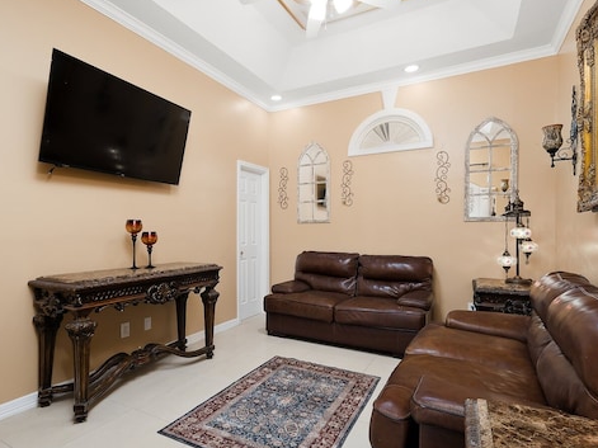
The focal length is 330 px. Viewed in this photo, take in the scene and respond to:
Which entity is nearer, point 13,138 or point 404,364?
point 404,364

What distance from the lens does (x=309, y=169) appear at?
483 centimetres

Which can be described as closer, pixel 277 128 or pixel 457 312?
pixel 457 312

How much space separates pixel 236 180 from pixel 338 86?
1.84m

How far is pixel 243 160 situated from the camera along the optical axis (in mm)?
4502

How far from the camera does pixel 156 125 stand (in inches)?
122

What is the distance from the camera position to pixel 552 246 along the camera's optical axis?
3.55 meters

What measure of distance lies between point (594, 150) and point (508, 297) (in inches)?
54.6

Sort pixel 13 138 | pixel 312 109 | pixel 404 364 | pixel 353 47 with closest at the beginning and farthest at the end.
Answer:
pixel 404 364 → pixel 13 138 → pixel 353 47 → pixel 312 109

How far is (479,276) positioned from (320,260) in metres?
1.86

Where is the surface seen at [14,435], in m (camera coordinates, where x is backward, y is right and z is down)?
(-1.89, -1.74, 1.30)

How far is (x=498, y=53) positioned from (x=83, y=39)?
13.4ft

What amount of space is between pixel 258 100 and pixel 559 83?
3.50 meters

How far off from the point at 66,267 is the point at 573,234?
416 centimetres

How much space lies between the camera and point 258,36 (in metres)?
3.90

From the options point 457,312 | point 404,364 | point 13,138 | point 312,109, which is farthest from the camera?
point 312,109

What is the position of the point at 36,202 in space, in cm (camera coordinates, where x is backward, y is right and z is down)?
(-233, -190, -15)

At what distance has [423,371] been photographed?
174cm

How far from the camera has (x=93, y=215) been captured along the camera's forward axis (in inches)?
107

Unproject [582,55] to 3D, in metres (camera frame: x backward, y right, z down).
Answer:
(-2.54, 2.04, -1.21)

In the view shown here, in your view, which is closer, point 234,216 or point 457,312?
point 457,312

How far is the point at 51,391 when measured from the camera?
88.5 inches

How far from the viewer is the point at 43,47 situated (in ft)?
7.96
